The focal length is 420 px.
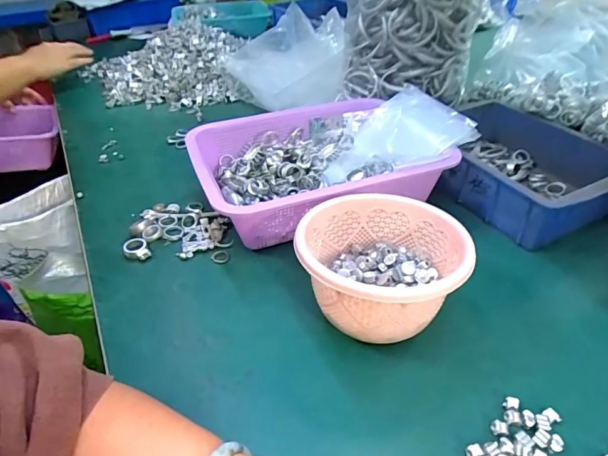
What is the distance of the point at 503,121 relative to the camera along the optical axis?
2.067 ft

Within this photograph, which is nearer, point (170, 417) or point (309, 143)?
point (170, 417)

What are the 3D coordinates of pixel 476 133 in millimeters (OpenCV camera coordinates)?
(212, -116, 516)

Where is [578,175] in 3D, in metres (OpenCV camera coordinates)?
(0.352, -0.067, 0.540)

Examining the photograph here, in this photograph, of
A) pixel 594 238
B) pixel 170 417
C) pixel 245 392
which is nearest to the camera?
pixel 170 417

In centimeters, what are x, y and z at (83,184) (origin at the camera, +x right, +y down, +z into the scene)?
(-31.8, -6.3, 60.9)

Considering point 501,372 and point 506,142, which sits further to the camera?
point 506,142

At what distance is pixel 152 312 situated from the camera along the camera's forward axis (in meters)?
0.41

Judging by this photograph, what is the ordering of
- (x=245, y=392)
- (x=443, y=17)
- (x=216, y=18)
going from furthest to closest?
(x=216, y=18), (x=443, y=17), (x=245, y=392)

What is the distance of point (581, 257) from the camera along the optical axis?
0.47 meters

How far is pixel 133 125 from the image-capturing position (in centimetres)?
76.2

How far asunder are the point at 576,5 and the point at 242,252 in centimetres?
55.5

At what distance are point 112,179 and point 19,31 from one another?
2.02 m

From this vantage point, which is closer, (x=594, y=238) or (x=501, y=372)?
(x=501, y=372)

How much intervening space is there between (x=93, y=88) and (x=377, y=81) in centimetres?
63.5

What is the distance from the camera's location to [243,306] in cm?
42.0

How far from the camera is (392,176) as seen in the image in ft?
1.52

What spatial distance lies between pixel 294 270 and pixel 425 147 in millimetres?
238

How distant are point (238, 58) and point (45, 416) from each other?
0.81m

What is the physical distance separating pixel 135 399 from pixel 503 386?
287 mm

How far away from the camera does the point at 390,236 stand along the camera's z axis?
0.44m

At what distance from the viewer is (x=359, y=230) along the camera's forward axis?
0.44 m

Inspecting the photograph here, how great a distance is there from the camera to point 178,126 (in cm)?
76.4
